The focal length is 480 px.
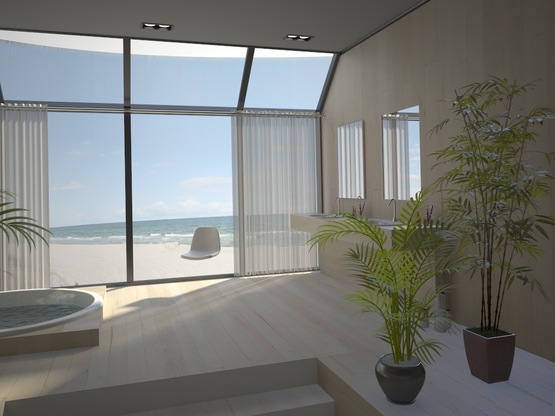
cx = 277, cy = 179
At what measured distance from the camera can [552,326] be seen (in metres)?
3.02

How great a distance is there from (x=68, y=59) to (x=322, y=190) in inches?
459

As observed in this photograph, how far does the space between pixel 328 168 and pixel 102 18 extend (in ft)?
10.5

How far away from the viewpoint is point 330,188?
6.21 meters

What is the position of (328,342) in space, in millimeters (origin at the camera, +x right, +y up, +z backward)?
(367, -1184, -3475)

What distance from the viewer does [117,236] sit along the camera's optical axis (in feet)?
50.4

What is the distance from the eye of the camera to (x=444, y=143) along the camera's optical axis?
4.00 metres

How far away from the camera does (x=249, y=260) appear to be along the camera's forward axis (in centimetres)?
600

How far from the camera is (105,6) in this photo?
4.23m

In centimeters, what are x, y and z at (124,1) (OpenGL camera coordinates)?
(-131, 153, -412)

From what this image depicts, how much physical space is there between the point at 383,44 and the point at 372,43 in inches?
9.6

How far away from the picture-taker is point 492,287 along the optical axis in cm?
350

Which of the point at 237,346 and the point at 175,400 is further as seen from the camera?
the point at 237,346

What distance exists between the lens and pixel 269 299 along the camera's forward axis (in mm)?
4842

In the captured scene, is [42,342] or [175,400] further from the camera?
[42,342]

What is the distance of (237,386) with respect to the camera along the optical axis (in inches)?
118

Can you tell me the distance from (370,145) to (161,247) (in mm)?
11922

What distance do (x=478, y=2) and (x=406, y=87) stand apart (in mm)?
1068

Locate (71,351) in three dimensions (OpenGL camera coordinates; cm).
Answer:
(-146, -122, -340)

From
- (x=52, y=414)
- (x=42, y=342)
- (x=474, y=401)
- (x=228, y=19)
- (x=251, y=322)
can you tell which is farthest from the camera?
(x=228, y=19)

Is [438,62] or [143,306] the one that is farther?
[143,306]

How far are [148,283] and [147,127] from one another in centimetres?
1078

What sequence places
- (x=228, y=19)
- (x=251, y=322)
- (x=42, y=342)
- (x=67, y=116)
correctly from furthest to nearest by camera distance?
1. (x=67, y=116)
2. (x=228, y=19)
3. (x=251, y=322)
4. (x=42, y=342)
